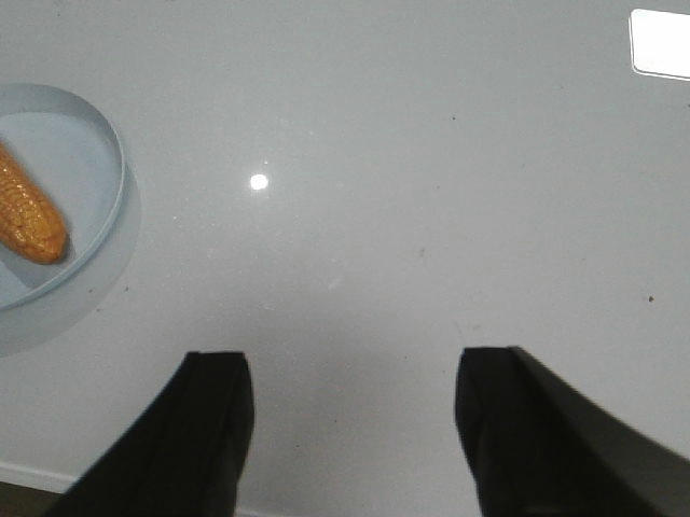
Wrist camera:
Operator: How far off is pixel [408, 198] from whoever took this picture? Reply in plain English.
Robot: The estimated depth of pixel [408, 198] from the camera is 383 mm.
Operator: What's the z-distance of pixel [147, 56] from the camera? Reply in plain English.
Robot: In camera coordinates, pixel [147, 56] has a depth of 443 mm.
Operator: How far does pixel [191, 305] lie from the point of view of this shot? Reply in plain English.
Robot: The range from the camera to pixel [191, 305] is 349 mm.
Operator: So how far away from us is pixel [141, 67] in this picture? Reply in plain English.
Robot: Looking through the camera, pixel [141, 67] is about 438 mm away.
